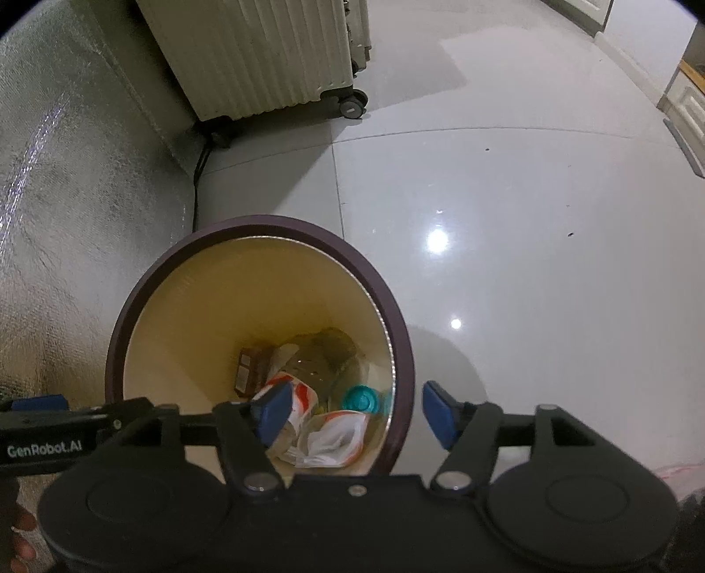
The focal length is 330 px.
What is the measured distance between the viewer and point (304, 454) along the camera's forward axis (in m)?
0.350

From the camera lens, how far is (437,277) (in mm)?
490

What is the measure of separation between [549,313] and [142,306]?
0.529 m

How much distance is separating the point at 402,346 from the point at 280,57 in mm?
571

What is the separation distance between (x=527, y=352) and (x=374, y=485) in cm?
45.5

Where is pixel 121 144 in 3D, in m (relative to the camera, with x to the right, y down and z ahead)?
(-0.341, -0.230, 0.331)

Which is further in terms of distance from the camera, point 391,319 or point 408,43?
point 408,43

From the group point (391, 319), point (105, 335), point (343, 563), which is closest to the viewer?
point (343, 563)

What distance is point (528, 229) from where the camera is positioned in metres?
0.502

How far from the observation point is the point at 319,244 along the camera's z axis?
234mm

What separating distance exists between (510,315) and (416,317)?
145 millimetres

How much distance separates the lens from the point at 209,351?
1.096ft

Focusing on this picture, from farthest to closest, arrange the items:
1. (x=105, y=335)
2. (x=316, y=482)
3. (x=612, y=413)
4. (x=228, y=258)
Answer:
(x=612, y=413) > (x=105, y=335) > (x=228, y=258) > (x=316, y=482)

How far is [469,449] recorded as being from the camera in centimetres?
6.8

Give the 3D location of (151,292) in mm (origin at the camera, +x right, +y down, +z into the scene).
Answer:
(-180, -12, 240)

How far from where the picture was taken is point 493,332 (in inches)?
17.87

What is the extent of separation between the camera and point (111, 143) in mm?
308

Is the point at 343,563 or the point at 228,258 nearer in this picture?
the point at 343,563

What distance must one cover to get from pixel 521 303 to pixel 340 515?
0.488 m

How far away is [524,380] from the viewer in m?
0.425

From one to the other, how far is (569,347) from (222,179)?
71.3 cm

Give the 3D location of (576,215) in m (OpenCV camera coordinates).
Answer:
(0.407, -0.171, 0.503)

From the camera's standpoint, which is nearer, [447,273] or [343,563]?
[343,563]
